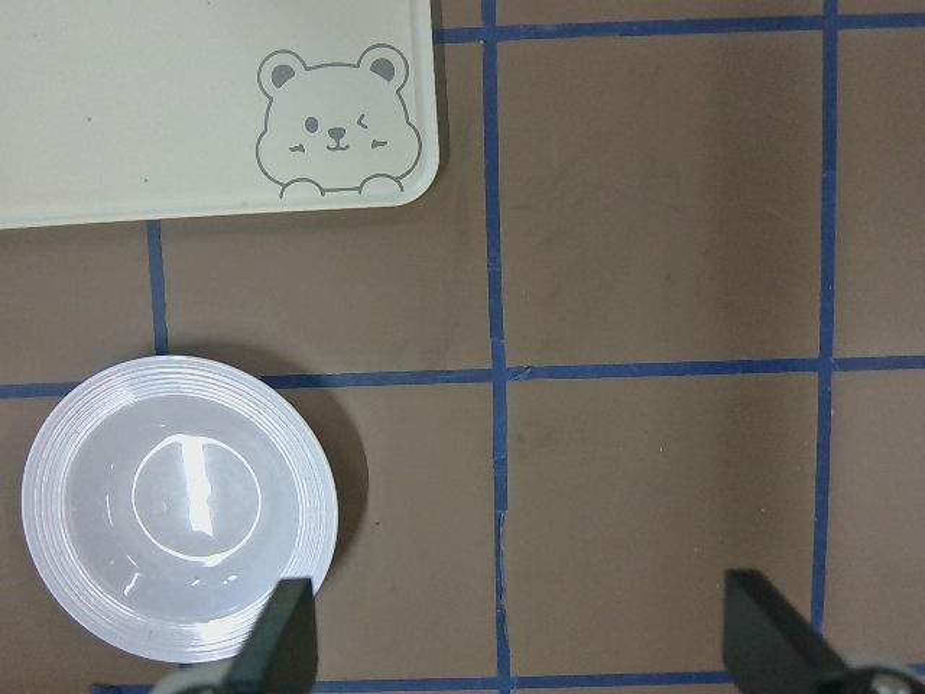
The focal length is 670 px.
Prompt: What distance is the round white plate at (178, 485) from the camera at?
Response: 498 mm

Prompt: How far to the left or right of where the gripper is pointing is the round white plate?
Response: Left by 226 mm

